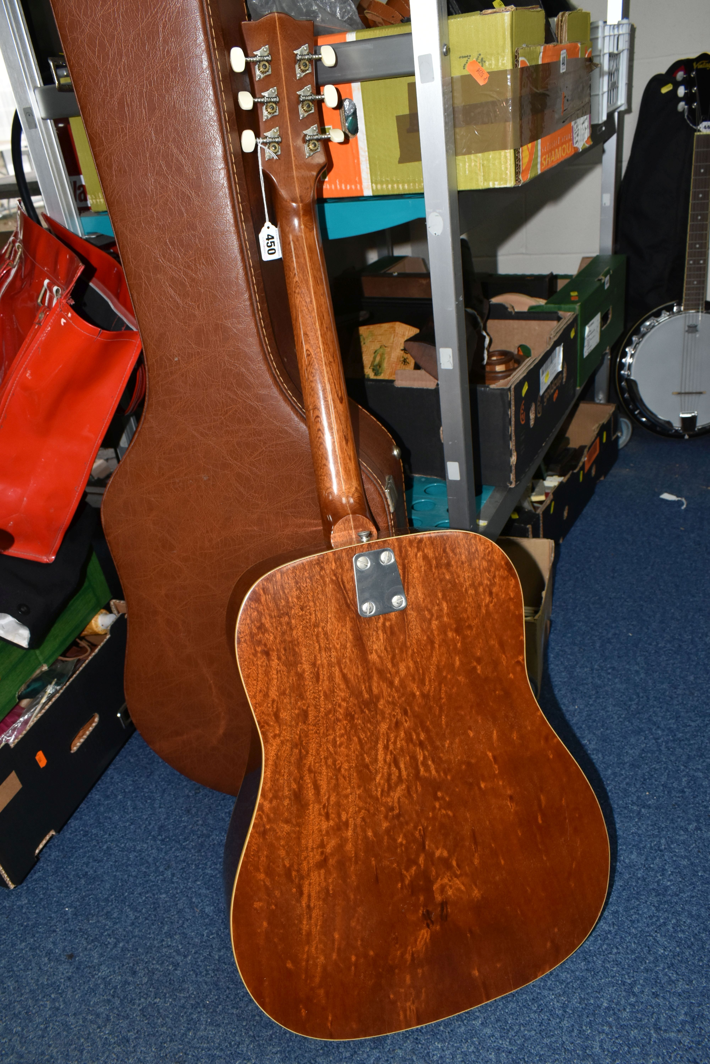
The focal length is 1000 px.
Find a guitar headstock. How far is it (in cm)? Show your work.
Pixel: (285, 102)
Edges: (275, 15), (300, 202)
Span in the image = √((300 - 275)² + (202 - 15)²) = 189 px
Actual span ≈ 19.8 cm
Depth = focal length · actual span / span in the image = 1000 · 19.8 / 189 = 104.8 cm
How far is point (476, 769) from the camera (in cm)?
106.2
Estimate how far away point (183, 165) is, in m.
1.073
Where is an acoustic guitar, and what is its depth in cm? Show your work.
Pixel: (390, 721)
Edges: (278, 14), (434, 1019)
Span in the image = √((434 - 278)² + (1019 - 14)²) = 1017 px
Actual span ≈ 106.6 cm
Depth = focal length · actual span / span in the image = 1000 · 106.6 / 1017 = 104.8 cm
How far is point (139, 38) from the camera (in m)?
1.036
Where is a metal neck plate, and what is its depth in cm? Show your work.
Pixel: (378, 583)
Edges: (371, 550), (383, 612)
Span in the image = √((383 - 371)² + (612 - 550)²) = 63 px
Actual span ≈ 6.3 cm
Depth = focal length · actual span / span in the image = 1000 · 6.3 / 63 = 100.0 cm
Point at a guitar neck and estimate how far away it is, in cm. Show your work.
Pixel: (310, 268)
Edges: (276, 13), (344, 545)
Span in the image = √((344 - 276)² + (545 - 13)²) = 536 px
Actual span ≈ 58.0 cm
Depth = focal length · actual span / span in the image = 1000 · 58.0 / 536 = 108.2 cm
